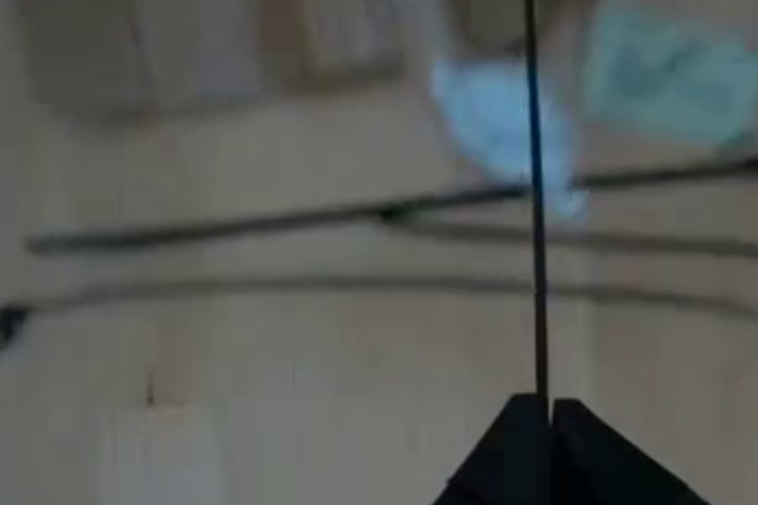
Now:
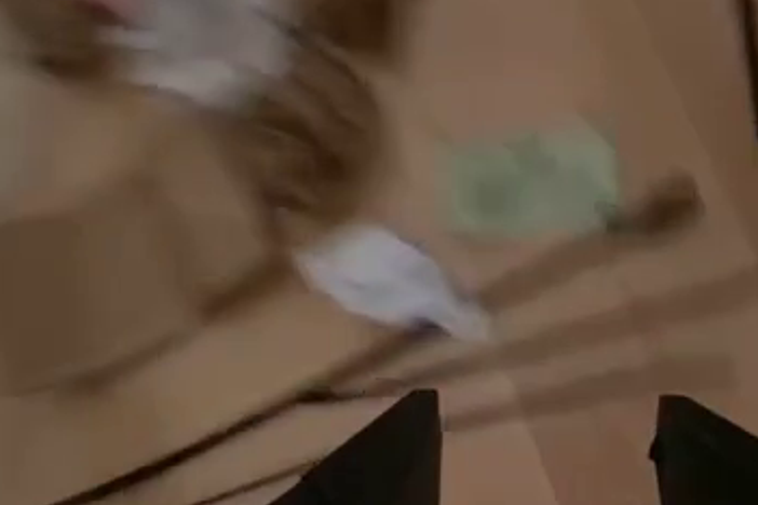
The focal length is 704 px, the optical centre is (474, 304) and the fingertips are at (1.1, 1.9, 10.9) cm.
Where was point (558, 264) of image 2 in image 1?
[671, 173]
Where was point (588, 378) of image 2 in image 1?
[656, 283]
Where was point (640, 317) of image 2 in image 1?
[722, 246]
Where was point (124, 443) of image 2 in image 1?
[162, 197]
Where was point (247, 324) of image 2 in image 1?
[328, 112]
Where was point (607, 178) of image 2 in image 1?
[749, 109]
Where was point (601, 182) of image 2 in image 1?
[742, 110]
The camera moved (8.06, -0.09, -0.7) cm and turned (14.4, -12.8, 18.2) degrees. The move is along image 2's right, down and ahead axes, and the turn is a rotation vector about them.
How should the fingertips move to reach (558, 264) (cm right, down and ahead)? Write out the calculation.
Match in image 1: (671, 173)
Lens distortion: small
Corrected for the turn = (671, 173) rotated by (-14.4, 12.8, -18.2) degrees = (818, 262)
Parallax in x = 818 − 558 = 260 px
Pixels from centre = 818 − 474 = 344 px
Depth = (focal length × move right − pixels from centre × move ahead) ÷ parallax = (704 × 8.06 − 344 × (-0.7)) ÷ 260 = (5674.24 − (-240.8)) ÷ 260 = 5915.04 ÷ 260 = 22.8 cm
Right of the camera = (x − centre x) × depth ÷ focal length = (558 − 474) × 22.8 ÷ 704 = 2.7 cm
Down from the camera = (y − centre y) × depth ÷ focal length = (264 − 304) × 22.8 ÷ 704 = -1.3 cm
From the fingertips = (right, down, depth) − fingertips = (2.7, -1.3, 22.8) − (1.1, 1.9, 10.9) = (1.6, -3.2, 11.9) cm
If I closed now, would that point be between the fingertips? no
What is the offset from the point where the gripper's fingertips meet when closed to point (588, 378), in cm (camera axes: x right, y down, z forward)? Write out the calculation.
Match in image 1: (656, 283)
Lens distortion: small
Corrected for the turn = (656, 283) rotated by (-14.4, 12.8, -18.2) degrees = (851, 377)
Parallax in x = 851 − 588 = 263 px
Pixels from centre = 851 − 474 = 377 px
Depth = (focal length × move right − pixels from centre × move ahead) ÷ parallax = (704 × 8.06 − 377 × (-0.7)) ÷ 263 = (5674.24 − (-263.9)) ÷ 263 = 5938.14 ÷ 263 = 22.6 cm
Right of the camera = (x − centre x) × depth ÷ focal length = (588 − 474) × 22.6 ÷ 704 = 3.7 cm
Down from the camera = (y − centre y) × depth ÷ focal length = (378 − 304) × 22.6 ÷ 704 = 2.4 cm
From the fingertips = (right, down, depth) − fingertips = (3.7, 2.4, 22.6) − (1.1, 1.9, 10.9) = (2.6, 0.5, 11.7) cm
If I closed now, would that point be between the fingertips? no
